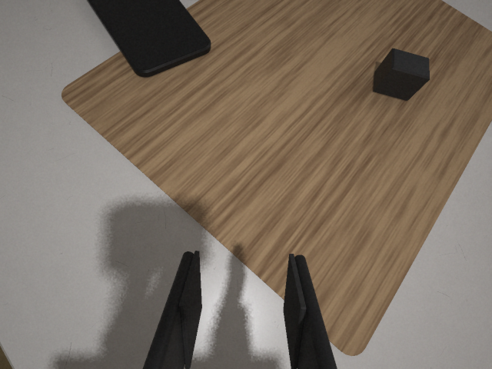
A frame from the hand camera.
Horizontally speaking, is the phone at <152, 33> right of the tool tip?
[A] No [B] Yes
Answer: A
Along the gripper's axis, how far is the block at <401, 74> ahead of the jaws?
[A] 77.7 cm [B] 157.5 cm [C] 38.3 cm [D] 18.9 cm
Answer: D
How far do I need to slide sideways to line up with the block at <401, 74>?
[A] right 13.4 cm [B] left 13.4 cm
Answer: A
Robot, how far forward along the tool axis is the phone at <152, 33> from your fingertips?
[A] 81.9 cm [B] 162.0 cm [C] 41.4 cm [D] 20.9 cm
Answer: D
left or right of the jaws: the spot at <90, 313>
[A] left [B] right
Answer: A
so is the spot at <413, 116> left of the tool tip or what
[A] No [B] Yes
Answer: A
